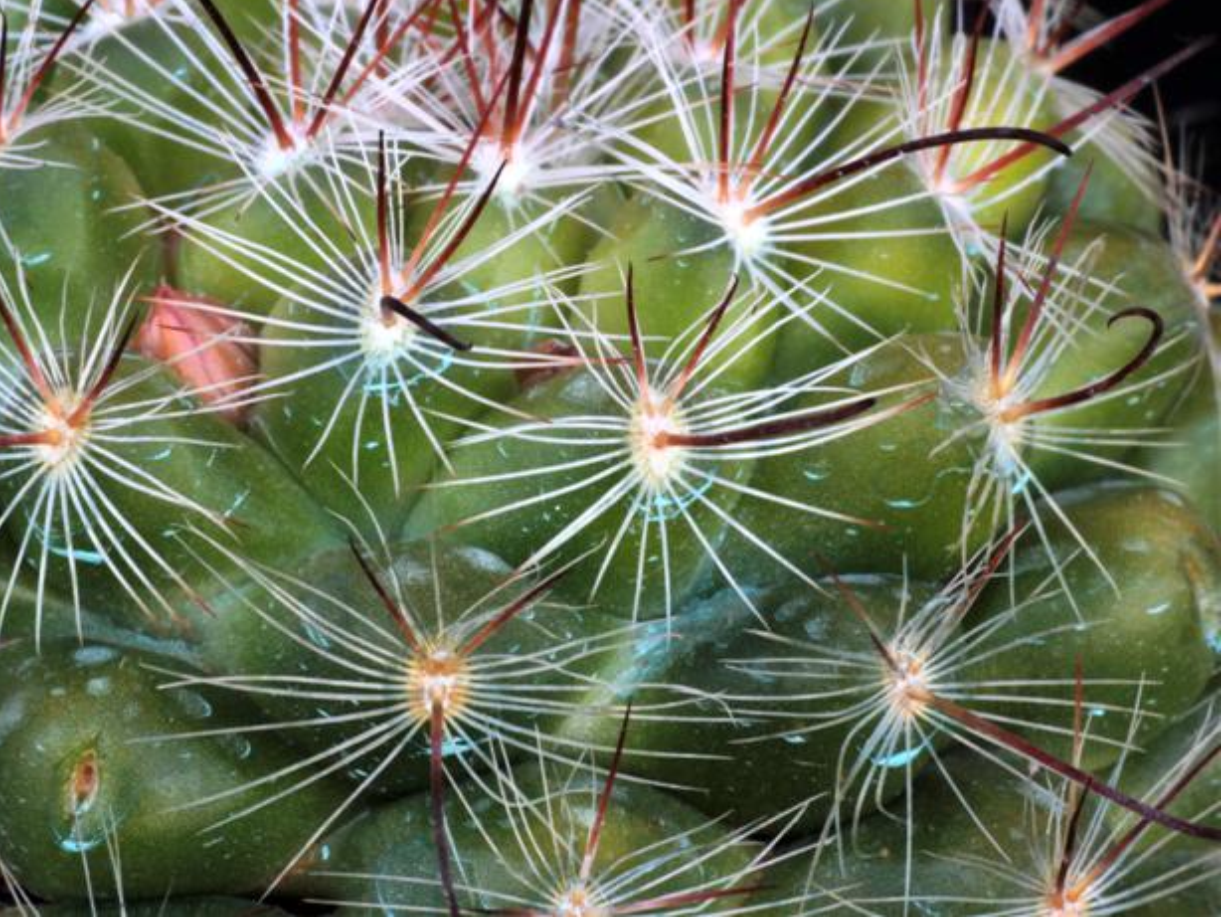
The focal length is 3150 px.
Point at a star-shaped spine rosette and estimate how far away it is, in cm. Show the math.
Location: (398, 673)
Edges: (168, 681), (637, 637)
Size in pixels = √((637 - 168)² + (681 - 637)²) = 471 px
Real size ≈ 1.2 cm
Distance = focal length × real size / size in pixels = 3150 × 1.2 / 471 = 8.0 cm
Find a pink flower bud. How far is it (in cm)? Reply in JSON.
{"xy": [201, 349], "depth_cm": 8.0}
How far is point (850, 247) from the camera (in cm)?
8.3
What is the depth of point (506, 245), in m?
0.08
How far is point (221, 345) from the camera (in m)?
0.08
